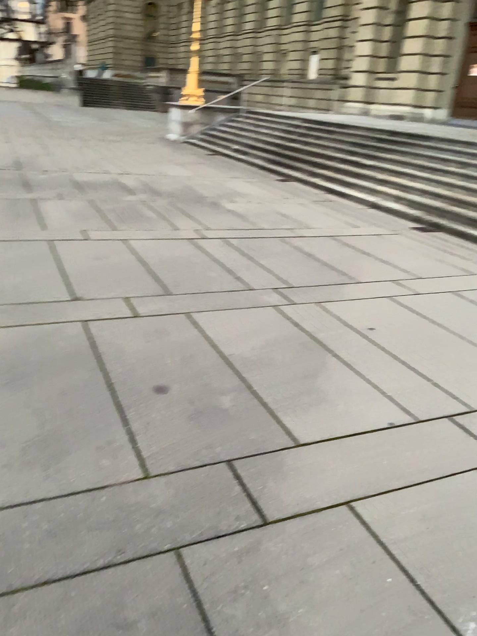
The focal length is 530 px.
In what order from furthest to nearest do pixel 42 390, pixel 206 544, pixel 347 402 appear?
1. pixel 347 402
2. pixel 42 390
3. pixel 206 544

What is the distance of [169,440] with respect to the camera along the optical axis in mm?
2508

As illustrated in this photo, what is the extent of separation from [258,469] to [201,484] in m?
0.28

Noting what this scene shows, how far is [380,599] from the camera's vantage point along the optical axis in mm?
1792

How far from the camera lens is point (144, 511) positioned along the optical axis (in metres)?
2.06

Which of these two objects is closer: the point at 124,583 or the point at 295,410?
the point at 124,583

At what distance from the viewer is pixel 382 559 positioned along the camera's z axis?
195 cm

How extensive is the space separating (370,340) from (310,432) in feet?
4.41

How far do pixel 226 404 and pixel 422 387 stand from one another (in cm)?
127

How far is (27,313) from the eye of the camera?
3686 mm

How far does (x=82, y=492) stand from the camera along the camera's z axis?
212 centimetres

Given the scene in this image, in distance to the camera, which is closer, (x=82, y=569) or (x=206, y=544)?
(x=82, y=569)

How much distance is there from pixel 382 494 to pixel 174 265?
3.15 m

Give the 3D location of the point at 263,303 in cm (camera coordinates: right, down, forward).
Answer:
(21, -6, 430)

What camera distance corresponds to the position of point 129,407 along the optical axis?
8.93 feet

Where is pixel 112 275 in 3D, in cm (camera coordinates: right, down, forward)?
(-108, -30, 453)

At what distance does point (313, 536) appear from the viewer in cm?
203

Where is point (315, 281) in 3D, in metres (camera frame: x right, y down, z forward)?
(0.73, -0.28, 4.94)

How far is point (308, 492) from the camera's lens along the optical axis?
227 centimetres

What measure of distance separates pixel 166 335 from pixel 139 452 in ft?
4.18

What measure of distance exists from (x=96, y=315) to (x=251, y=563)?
2.32 metres

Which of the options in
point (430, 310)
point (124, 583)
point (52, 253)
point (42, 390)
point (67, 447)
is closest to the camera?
point (124, 583)
